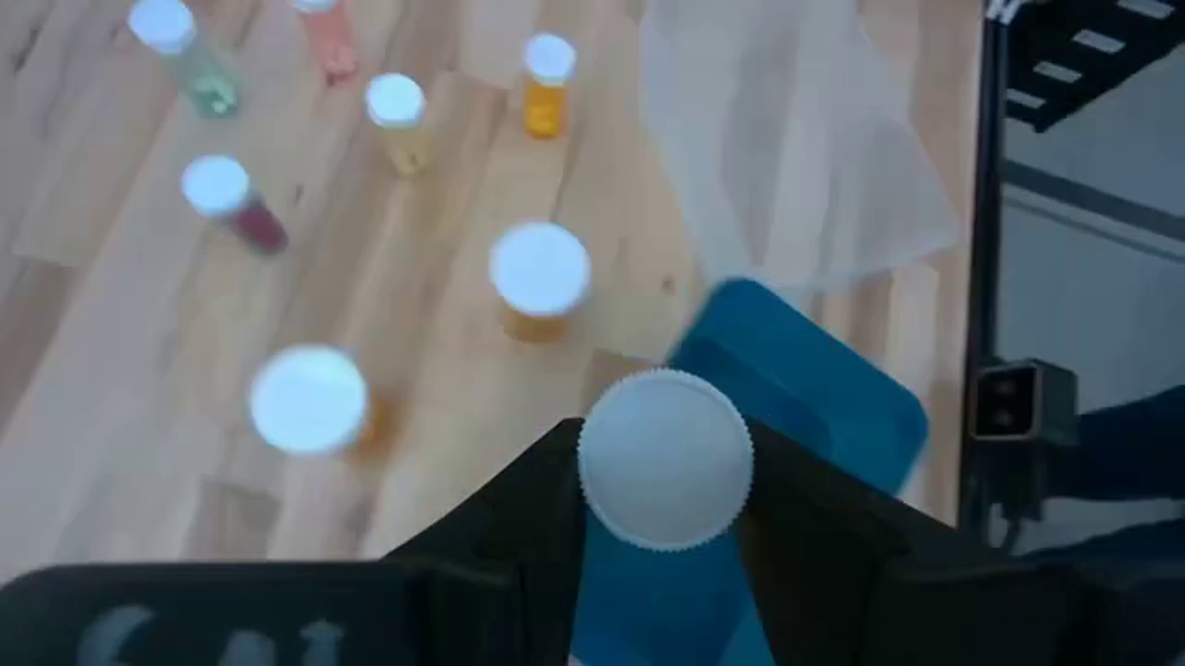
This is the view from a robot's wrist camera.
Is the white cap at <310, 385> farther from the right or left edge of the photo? right
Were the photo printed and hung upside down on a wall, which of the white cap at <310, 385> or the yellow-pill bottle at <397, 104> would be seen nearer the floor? the yellow-pill bottle
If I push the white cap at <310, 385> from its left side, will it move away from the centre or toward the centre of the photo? toward the centre
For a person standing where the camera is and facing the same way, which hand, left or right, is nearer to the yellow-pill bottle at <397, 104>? left
